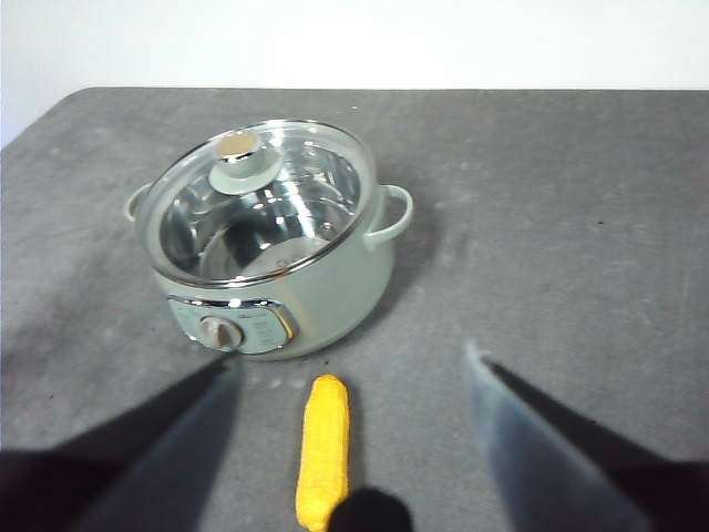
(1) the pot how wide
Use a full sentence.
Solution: The physical width of the pot comes out to 22.6 cm.
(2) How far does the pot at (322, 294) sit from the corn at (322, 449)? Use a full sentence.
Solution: A string stretched from the corn to the pot would measure 12.9 cm.
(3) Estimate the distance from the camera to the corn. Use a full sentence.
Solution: Along the camera's viewing axis, the corn is 40.9 cm out.
